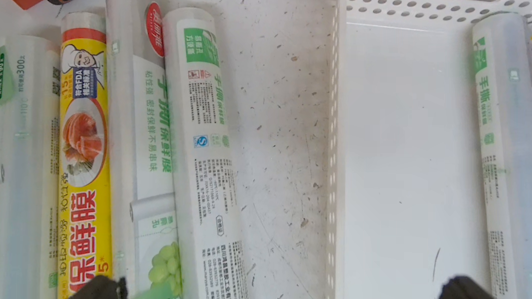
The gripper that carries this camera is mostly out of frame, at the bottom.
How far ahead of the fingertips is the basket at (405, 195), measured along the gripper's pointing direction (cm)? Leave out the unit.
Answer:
17.9
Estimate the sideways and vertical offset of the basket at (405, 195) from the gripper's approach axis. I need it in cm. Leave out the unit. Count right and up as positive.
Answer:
(11.4, -12.5)
